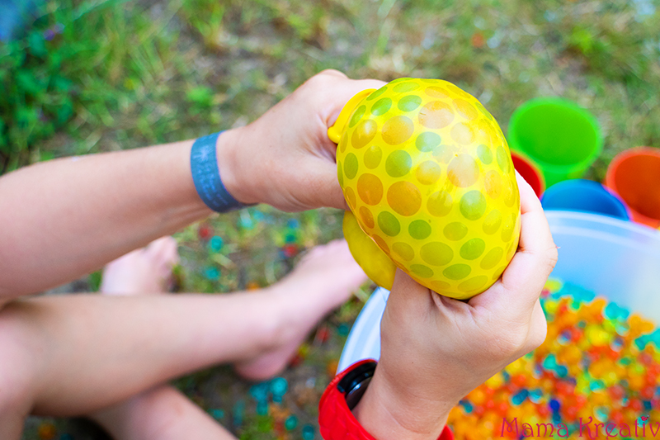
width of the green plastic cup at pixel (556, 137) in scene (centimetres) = 8
